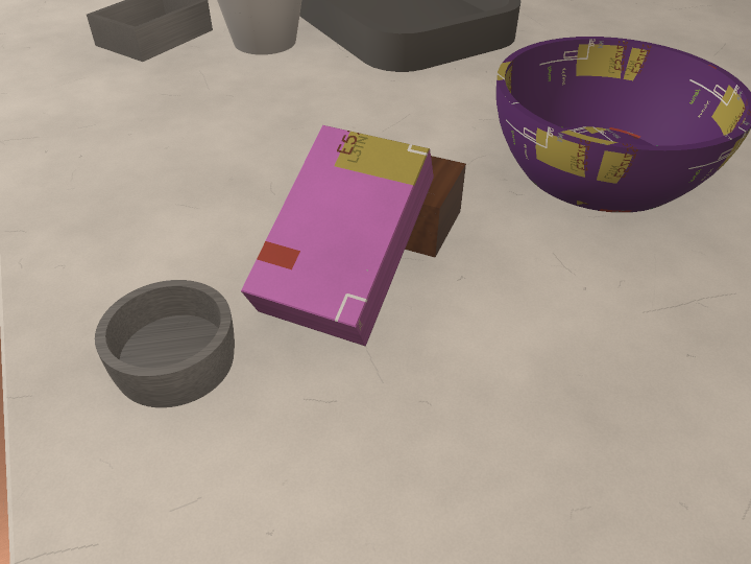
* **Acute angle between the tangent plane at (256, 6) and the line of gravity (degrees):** 12°
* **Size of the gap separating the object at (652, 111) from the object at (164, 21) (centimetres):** 26.1cm
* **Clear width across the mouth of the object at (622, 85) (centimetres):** 12.1cm
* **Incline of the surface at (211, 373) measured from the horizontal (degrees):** 85°
